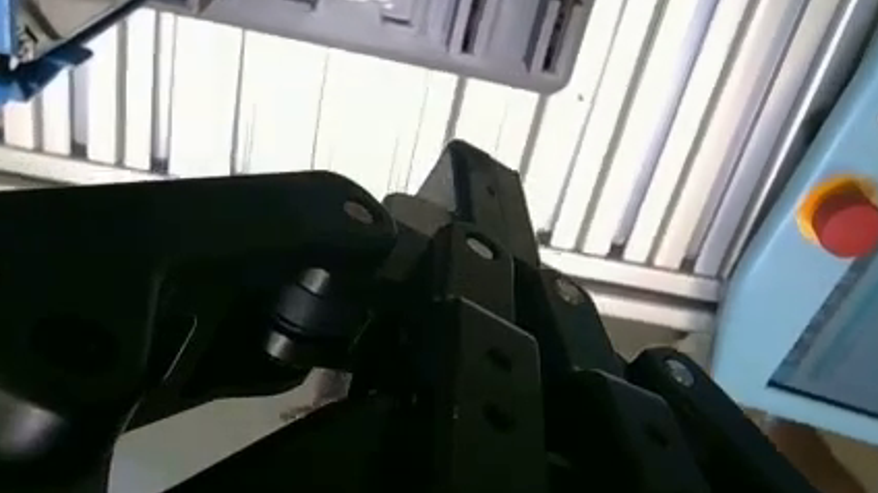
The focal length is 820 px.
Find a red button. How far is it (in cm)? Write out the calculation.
Location: (847, 218)
Edge pixels: (824, 200), (872, 249)
Span in the image = √((872 - 824)² + (249 - 200)²) = 69 px
True span ≈ 3.1 cm
Depth = focal length · true span / span in the image = 820 · 3.1 / 69 = 36.8 cm
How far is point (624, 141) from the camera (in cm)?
39.7
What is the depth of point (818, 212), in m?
0.37
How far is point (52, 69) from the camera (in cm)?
23.8
